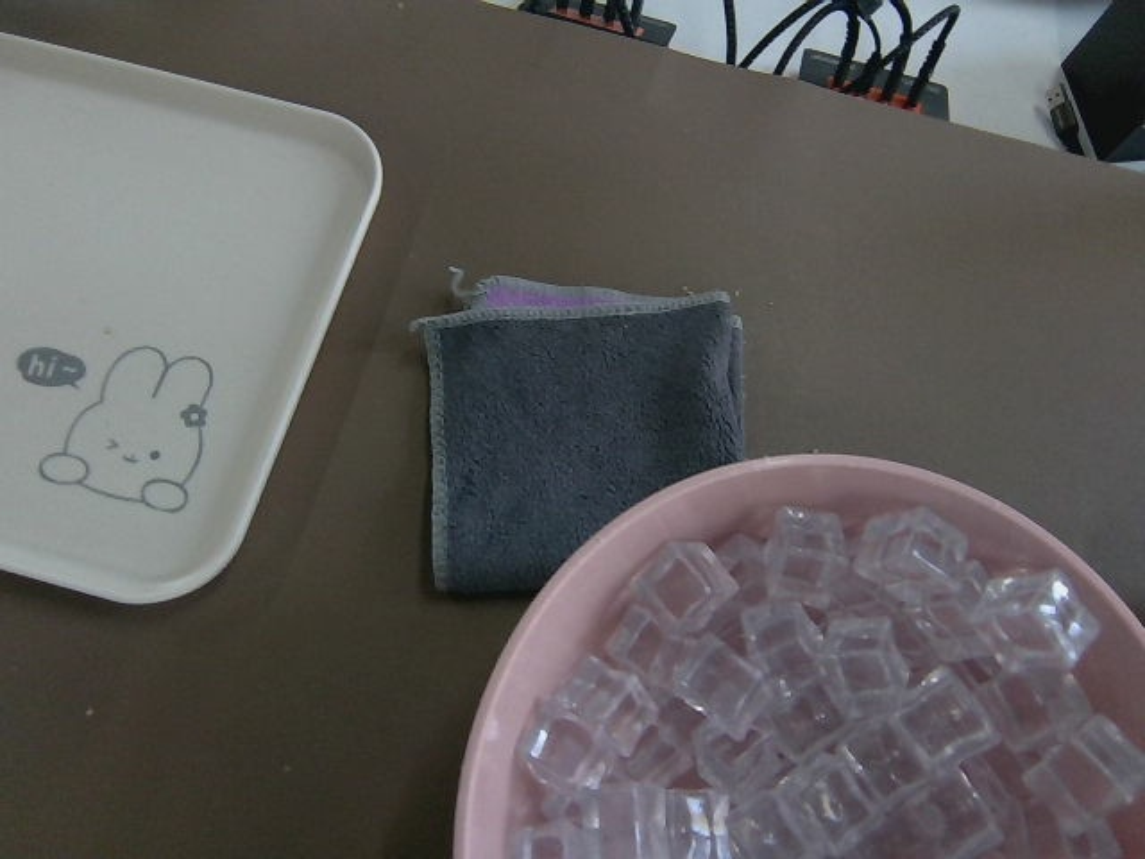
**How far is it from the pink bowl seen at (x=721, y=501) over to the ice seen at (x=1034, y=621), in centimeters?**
I'd say 9.3 cm.

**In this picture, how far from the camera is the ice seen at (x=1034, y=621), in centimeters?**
23.4 cm or so.

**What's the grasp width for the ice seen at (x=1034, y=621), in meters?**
Looks like 0.028 m.

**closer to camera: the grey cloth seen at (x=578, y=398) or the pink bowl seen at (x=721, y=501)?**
The pink bowl is closest.

